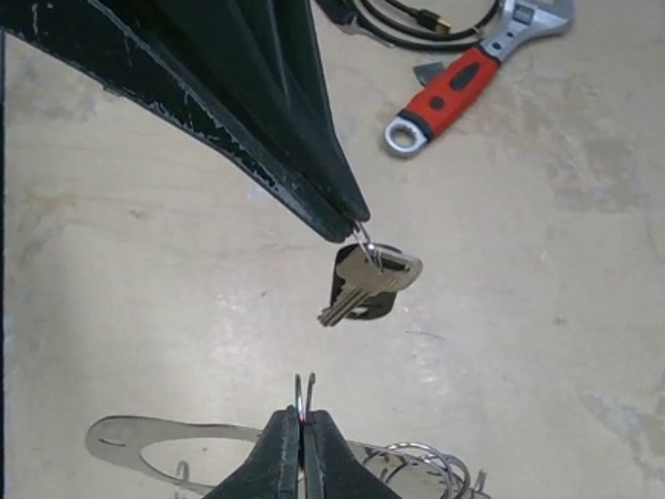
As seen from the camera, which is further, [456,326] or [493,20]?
[493,20]

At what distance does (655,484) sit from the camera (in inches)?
16.39

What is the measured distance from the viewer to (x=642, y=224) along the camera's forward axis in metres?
0.520

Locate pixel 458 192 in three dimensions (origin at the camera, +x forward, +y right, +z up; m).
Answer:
(0.516, 0.096, 0.043)

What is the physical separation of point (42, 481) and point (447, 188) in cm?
34.4

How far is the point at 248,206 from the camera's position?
48.8cm

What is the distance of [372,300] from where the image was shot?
211 millimetres

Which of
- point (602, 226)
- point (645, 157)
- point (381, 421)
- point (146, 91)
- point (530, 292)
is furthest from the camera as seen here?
point (645, 157)

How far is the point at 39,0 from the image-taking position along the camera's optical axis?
0.479ft

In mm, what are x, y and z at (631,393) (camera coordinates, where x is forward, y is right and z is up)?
(446, 200, -97)

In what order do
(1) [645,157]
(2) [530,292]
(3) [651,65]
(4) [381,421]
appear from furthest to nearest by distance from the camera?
(3) [651,65] > (1) [645,157] > (2) [530,292] > (4) [381,421]

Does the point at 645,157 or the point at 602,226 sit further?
the point at 645,157

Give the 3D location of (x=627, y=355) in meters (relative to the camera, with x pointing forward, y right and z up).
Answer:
(0.461, 0.203, -0.073)

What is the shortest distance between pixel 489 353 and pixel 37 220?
1.067 feet

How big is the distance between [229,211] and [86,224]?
0.100m

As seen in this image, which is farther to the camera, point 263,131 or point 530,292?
point 530,292

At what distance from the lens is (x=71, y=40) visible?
15.4 cm

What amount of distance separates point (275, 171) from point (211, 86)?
2.7cm

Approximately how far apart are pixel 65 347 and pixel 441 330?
0.247 m

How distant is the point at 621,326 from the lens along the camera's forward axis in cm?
47.3

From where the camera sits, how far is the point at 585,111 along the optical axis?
57.6 centimetres

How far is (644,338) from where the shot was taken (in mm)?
470

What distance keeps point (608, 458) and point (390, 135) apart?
0.911 ft
